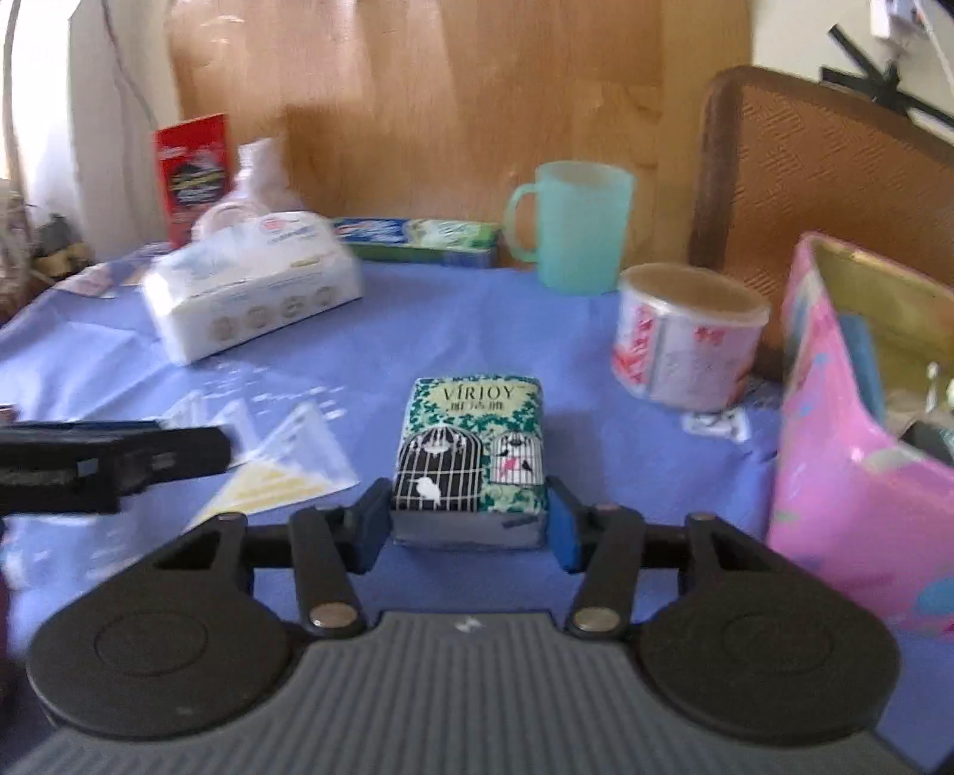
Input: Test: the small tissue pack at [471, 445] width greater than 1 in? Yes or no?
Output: yes
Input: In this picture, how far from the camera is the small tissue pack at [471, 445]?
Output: That's 5.6 in.
